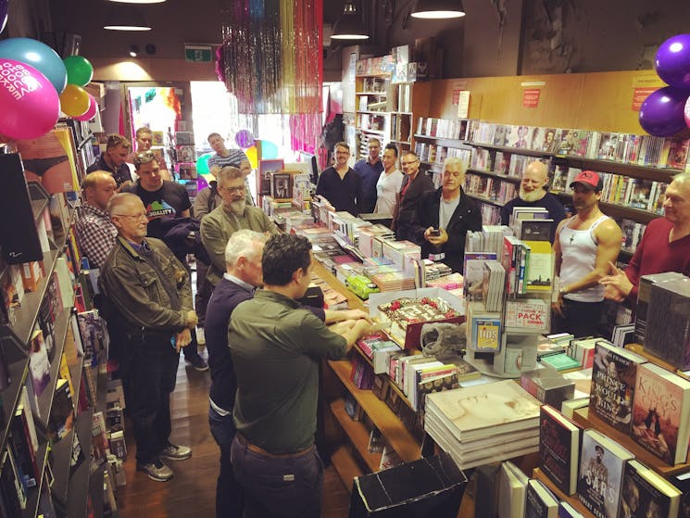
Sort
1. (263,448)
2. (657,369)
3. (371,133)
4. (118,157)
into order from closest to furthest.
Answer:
(657,369), (263,448), (118,157), (371,133)

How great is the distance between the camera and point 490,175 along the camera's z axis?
24.7ft

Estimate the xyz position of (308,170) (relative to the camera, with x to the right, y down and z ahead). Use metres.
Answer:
(-0.48, -1.18, 6.91)

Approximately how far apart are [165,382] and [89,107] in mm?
2821

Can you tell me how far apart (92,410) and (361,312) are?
180 centimetres

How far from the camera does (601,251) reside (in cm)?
366

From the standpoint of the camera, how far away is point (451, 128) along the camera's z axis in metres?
8.00

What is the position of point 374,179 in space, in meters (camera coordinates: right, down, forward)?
(0.41, -1.09, 7.16)

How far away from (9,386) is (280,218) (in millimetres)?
3959

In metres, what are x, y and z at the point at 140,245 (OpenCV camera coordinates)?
(-1.32, -0.09, 3.36)

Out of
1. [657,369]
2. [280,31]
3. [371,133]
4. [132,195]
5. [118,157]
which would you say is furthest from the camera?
[371,133]

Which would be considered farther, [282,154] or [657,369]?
[282,154]

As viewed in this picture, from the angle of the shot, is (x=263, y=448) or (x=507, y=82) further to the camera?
(x=507, y=82)

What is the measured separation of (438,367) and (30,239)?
173 centimetres

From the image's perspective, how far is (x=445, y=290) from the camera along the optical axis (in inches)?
122

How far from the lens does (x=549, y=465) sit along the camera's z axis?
177 cm

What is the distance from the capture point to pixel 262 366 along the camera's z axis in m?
2.14

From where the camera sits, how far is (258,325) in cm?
213

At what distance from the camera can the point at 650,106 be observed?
425cm

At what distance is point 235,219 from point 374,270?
1321mm

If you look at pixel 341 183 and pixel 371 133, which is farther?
pixel 371 133

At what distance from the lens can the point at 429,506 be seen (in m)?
1.92

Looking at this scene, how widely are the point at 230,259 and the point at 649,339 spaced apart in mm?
1938
